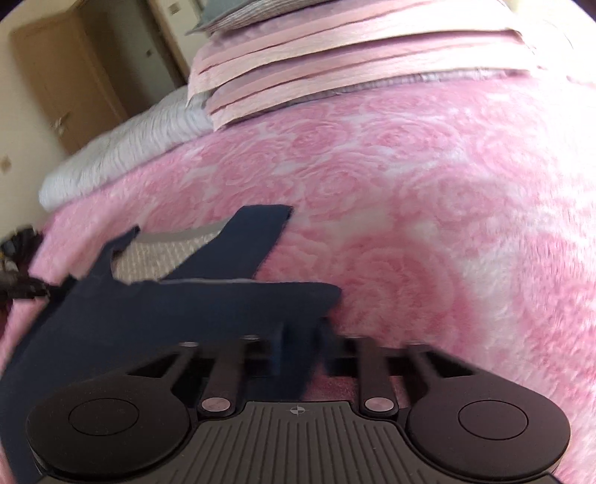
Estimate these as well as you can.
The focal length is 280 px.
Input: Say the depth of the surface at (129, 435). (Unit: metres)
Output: 0.040 m
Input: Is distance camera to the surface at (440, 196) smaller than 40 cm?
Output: yep
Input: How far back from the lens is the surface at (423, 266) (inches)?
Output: 6.9 in
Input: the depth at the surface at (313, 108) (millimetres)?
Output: 472 mm
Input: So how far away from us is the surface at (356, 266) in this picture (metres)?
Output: 0.194 m
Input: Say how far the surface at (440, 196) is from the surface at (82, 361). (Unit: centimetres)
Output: 34.7 cm
